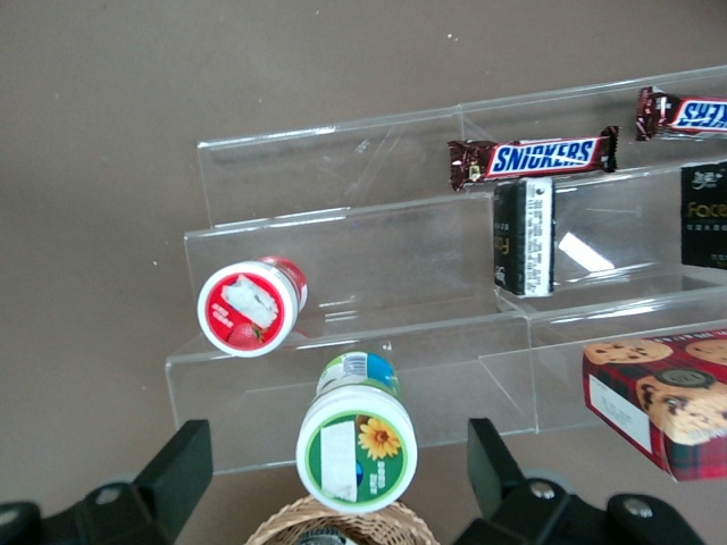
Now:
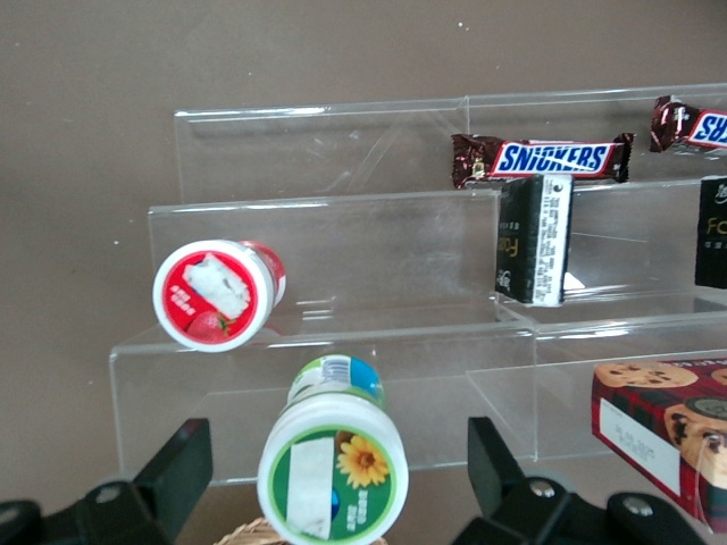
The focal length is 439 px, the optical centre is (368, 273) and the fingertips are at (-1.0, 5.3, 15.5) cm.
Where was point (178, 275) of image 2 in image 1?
[217, 294]
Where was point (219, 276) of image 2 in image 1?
[251, 293]
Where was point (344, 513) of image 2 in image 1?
[367, 480]
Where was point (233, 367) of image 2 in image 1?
[268, 368]
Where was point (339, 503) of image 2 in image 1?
[362, 472]
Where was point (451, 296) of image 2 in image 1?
[456, 291]
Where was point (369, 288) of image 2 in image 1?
[382, 289]
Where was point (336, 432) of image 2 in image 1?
[356, 416]
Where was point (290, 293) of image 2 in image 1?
[312, 299]
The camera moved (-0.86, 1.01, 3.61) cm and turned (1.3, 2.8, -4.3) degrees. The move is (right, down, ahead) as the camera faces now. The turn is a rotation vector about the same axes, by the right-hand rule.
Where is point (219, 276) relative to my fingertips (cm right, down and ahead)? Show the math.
Match in image 1: (251, 293)
Lens distortion: small
Corrected for the turn = (251, 293) rotated by (-1.3, -2.8, 4.3) degrees = (226, 294)
Shift in y = 294 - 276 = 18 px
Pixels from centre = 294 - 273 = 21 px
Depth = (focal length * move down - pixels from centre * move ahead) / shift = (439 * 1.01 - 21 * 3.61) / 18 = (443.39 - 75.81) / 18 = 367.58 / 18 = 20.4 cm
Right of the camera = (x - centre x) * depth / focal length = (219 - 368) * 20.4 / 439 = -6.9 cm
Down from the camera = (y - centre y) * depth / focal length = (276 - 273) * 20.4 / 439 = 0.1 cm
From the fingertips = (right, down, depth) - fingertips = (-6.9, 0.1, 20.4) - (-1.0, 5.3, 15.5) = (-5.9, -5.2, 4.9) cm
Between the fingers? no
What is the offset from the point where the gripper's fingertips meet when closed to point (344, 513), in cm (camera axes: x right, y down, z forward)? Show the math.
Match in image 1: (367, 480)
Lens distortion: small
Corrected for the turn = (367, 480) rotated by (-1.3, -2.8, 4.3) degrees = (329, 491)
Shift in y = 491 - 513 = -22 px
Pixels from centre = 491 - 273 = 218 px
Depth = (focal length * move down - pixels from centre * move ahead) / shift = (439 * 1.01 - 218 * 3.61) / (-22) = (443.39 - 786.98) / (-22) = -343.59 / (-22) = 15.6 cm
Right of the camera = (x - centre x) * depth / focal length = (344 - 368) * 15.6 / 439 = -0.9 cm
Down from the camera = (y - centre y) * depth / focal length = (513 - 273) * 15.6 / 439 = 8.5 cm
From the fingertips = (right, down, depth) - fingertips = (-0.9, 8.5, 15.6) - (-1.0, 5.3, 15.5) = (0.1, 3.2, 0.1) cm
Between the fingers? no
